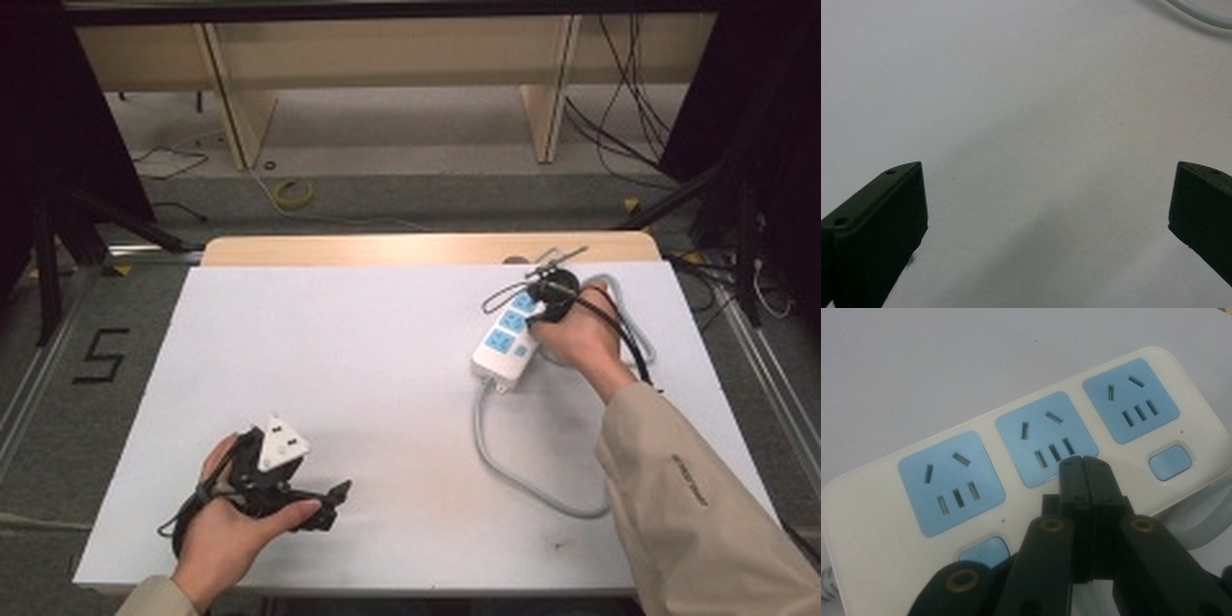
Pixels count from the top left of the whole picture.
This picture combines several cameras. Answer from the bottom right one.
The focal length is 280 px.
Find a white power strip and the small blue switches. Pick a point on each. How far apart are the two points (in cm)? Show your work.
White power strip: pixel (1029, 462), depth ≈ 11.3 cm
Small blue switches: pixel (1170, 462), depth ≈ 11.6 cm
Gap in the image plane ≈ 5.9 cm
Depth gap = 11.6 − 11.3 = 0.3 cm
Straight-line distance = √(gap in the image plane² + depth gap²) = √(5.9² + 0.3²) = 5.9 cm
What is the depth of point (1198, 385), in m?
0.164
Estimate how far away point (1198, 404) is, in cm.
12.5
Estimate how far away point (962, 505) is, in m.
0.107
